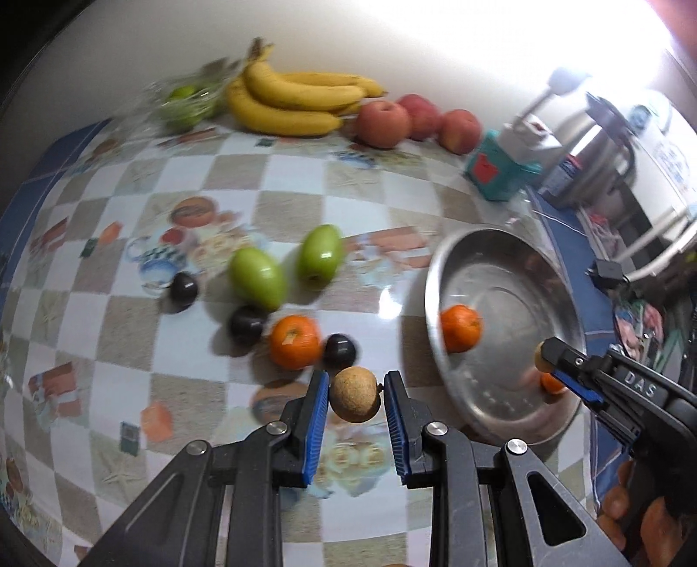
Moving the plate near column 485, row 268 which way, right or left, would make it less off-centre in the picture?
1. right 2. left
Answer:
2. left
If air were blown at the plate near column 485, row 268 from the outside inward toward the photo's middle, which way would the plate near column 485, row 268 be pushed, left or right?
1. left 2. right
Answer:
1. left
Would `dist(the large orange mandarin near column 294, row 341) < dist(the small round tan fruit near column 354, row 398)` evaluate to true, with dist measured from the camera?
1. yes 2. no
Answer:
2. no
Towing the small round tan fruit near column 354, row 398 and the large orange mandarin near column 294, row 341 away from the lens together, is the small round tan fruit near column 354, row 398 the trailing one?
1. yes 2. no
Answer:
1. yes
